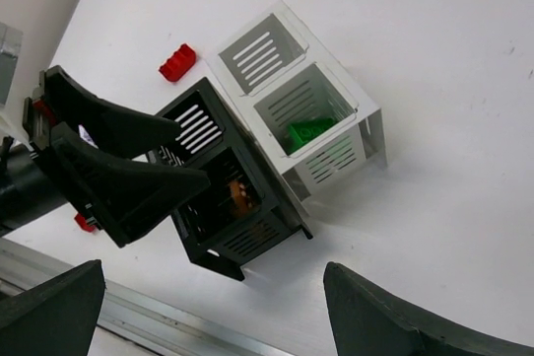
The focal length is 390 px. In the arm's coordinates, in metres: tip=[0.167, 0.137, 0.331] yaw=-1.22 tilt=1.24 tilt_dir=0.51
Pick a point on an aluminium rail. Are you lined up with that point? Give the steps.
Aluminium rail: pixel (229, 348)
Spot straight below the gripper: (351, 325)
Gap right in the image ≈ -0.151 m
Gap up in the image ≈ -0.022 m
Image right, in the arm's axes = (cos(yaw), sin(yaw)) = (cos(-1.22), sin(-1.22)) = (0.344, -0.939)
Image up, in the arm's axes = (-sin(yaw), cos(yaw)) = (0.939, 0.344)
Move = gap right × image right + gap up × image up = -0.151 × (0.344, -0.939) + (-0.022) × (0.939, 0.344) = (-0.073, 0.134) m
Goal = tip + move = (0.167, 0.137) + (-0.073, 0.134) = (0.094, 0.271) m
Length of the move = √((-0.073)² + 0.134²) = 0.153 m
Lined up (within 0.02 m)? 0.153 ≥ 0.02, so no
